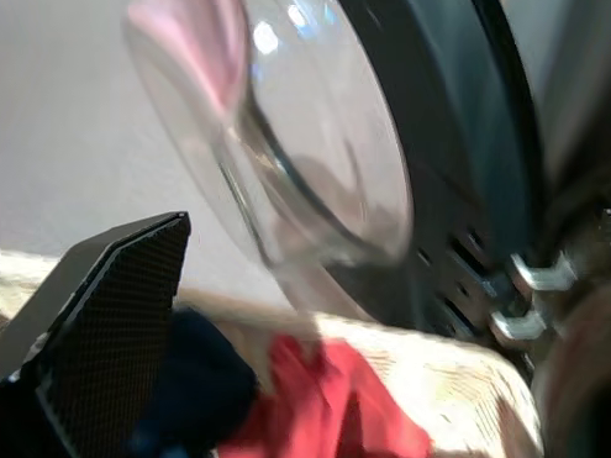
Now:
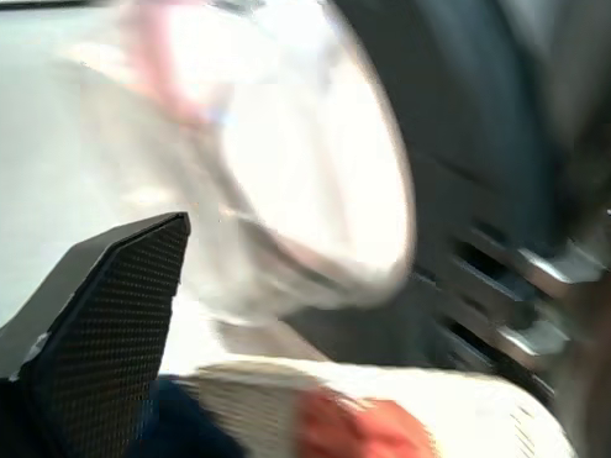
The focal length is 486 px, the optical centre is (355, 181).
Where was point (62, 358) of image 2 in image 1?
on the gripper
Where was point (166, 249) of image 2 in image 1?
on the gripper
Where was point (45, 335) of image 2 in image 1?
on the gripper
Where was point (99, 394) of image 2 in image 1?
on the gripper
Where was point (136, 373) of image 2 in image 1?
on the gripper
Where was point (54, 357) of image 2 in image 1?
on the gripper
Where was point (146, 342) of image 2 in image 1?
on the gripper
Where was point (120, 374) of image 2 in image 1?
on the gripper
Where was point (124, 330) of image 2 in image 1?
on the gripper
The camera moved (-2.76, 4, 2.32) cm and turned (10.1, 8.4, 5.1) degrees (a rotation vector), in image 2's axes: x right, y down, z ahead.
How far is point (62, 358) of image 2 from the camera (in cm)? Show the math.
In image 1: it moves with the camera, so can't triangulate
Depth ~ 6.2 cm
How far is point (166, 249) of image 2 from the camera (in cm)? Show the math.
In image 1: it moves with the camera, so can't triangulate
Depth ~ 9.5 cm
